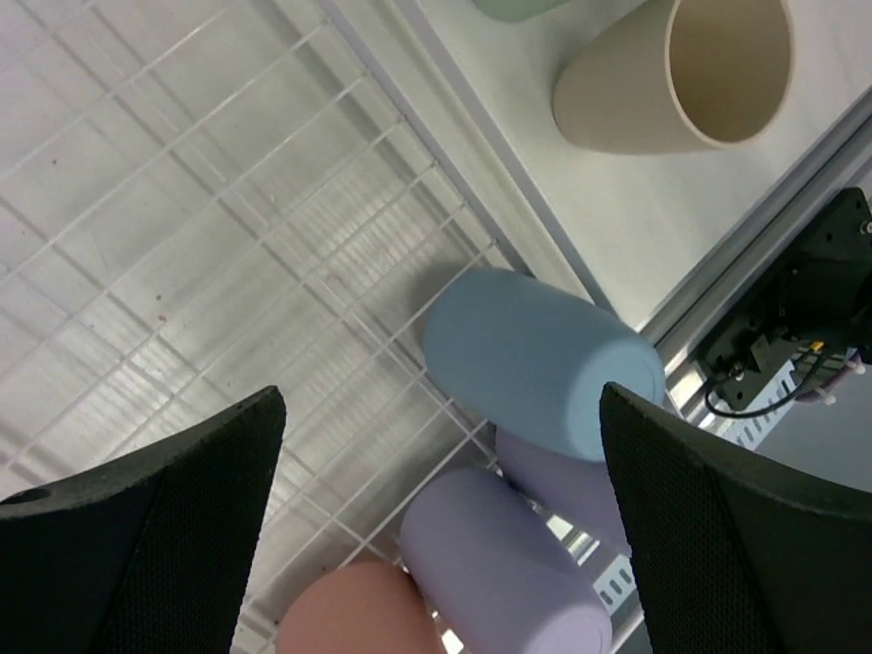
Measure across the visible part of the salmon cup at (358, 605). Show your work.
Actual span ≈ 7.2 cm
Edge pixels: (290, 605), (425, 605)
Apparent span = 425 - 290 = 135 px
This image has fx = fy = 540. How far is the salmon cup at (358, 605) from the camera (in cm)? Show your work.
Depth = focal length · actual span / apparent span = 540 · 7.2 / 135 = 28.8 cm
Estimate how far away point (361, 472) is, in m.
0.313
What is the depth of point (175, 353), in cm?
26.4
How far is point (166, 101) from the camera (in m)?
0.244
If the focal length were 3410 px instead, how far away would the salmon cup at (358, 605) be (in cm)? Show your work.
Depth = focal length · actual span / apparent span = 3410 · 7.2 / 135 = 181.9 cm
